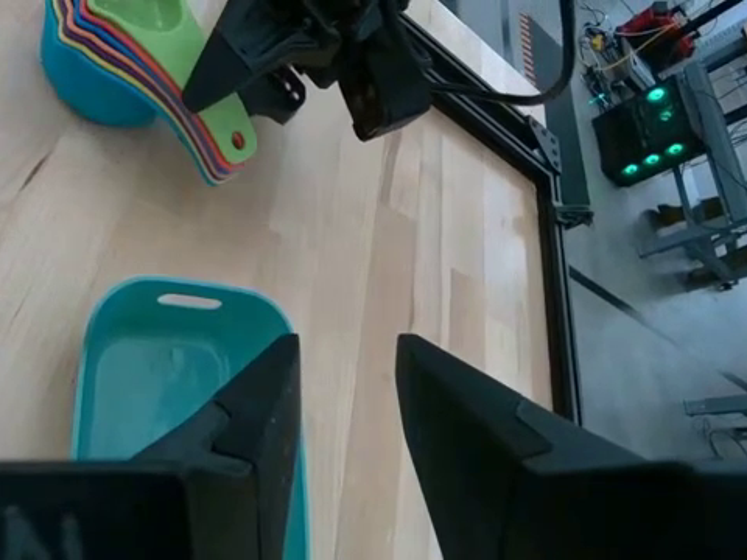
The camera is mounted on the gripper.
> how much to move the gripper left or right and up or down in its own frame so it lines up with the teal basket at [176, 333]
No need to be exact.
0.09 metres left, 0.08 metres down
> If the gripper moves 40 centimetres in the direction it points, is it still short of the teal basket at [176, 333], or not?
Nope
